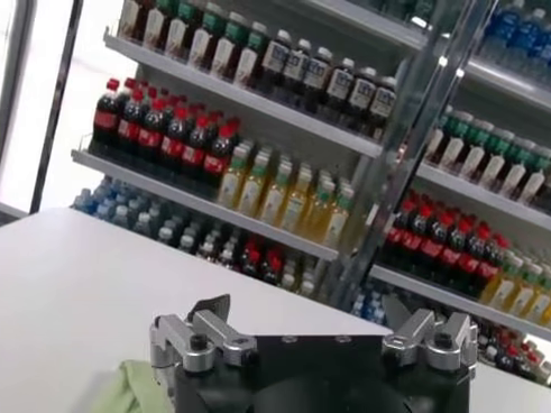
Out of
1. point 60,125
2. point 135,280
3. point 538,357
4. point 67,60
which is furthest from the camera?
point 60,125

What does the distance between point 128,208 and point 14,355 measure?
3.047 feet

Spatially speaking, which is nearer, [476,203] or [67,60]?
[67,60]

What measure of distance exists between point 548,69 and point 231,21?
0.962 meters

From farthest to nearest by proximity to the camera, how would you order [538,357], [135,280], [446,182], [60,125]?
[60,125]
[538,357]
[446,182]
[135,280]

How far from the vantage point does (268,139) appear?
4.710ft

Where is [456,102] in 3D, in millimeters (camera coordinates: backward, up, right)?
(-1351, 388, 677)

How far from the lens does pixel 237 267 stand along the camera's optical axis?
122.2 cm

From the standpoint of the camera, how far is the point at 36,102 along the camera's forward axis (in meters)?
1.759

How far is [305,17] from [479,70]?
2.001 feet

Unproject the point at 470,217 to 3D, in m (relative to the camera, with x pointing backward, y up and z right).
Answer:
(-1.409, -0.042, 0.765)

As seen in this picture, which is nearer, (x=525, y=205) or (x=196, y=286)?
(x=196, y=286)

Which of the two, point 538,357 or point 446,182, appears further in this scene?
point 538,357

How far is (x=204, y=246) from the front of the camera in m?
1.217

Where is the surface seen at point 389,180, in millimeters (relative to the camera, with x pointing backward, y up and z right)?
(-1033, 74, 325)

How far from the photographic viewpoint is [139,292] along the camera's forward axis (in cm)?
52.2

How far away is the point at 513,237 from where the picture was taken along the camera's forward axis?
1.503m

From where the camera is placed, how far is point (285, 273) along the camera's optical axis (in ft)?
4.175

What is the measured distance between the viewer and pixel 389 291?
1.397 m

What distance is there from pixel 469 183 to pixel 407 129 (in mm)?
320

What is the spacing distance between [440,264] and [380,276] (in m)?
0.210

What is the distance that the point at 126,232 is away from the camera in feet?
2.164

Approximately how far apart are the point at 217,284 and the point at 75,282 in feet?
0.681
